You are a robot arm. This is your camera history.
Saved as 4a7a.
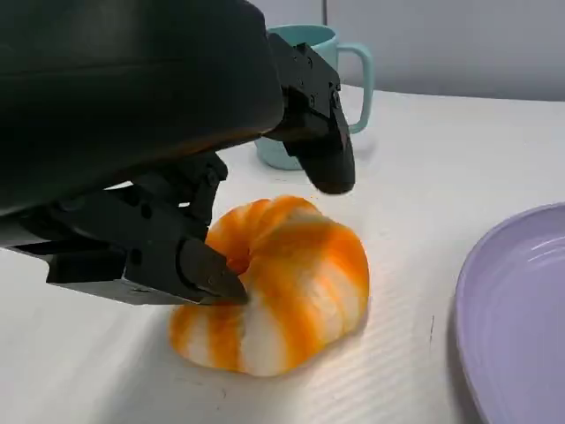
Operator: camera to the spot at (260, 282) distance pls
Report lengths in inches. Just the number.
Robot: 6.0
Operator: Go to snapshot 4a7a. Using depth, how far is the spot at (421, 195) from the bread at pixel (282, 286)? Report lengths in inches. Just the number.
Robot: 6.2
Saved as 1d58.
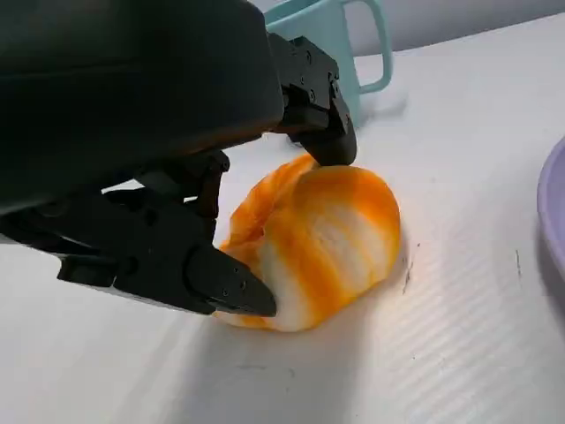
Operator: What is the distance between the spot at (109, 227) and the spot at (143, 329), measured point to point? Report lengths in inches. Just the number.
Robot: 5.3
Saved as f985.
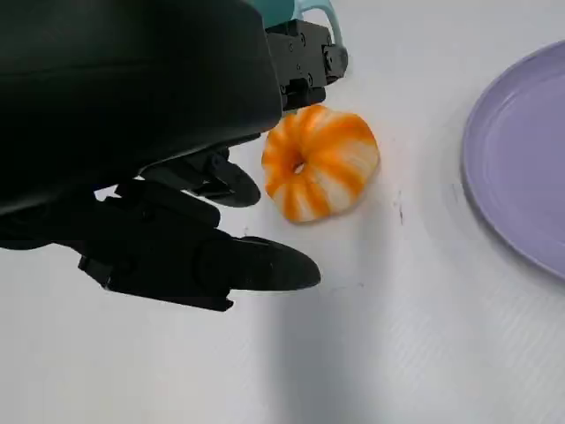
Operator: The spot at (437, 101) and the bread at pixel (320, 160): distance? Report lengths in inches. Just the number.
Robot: 5.2
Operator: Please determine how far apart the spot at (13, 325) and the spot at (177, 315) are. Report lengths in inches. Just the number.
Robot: 8.8
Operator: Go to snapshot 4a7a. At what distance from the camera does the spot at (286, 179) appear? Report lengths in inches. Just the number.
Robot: 11.5
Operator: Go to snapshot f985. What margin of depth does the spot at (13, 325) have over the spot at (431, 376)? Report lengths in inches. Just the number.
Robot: 6.1
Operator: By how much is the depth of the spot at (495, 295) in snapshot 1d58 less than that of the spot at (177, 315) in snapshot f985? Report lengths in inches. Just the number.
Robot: 7.4
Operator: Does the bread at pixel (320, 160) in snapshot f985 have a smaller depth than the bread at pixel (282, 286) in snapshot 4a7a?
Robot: Nope
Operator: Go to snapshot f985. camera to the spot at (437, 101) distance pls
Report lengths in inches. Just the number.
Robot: 12.5
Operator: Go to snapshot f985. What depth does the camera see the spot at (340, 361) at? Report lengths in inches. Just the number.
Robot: 10.4
